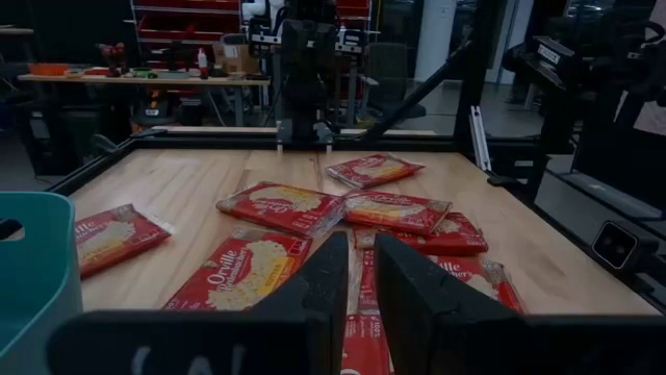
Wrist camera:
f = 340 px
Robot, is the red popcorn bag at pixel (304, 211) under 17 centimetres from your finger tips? no
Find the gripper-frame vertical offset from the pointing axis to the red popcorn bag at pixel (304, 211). 13.3 centimetres down
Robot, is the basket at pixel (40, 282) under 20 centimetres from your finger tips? no
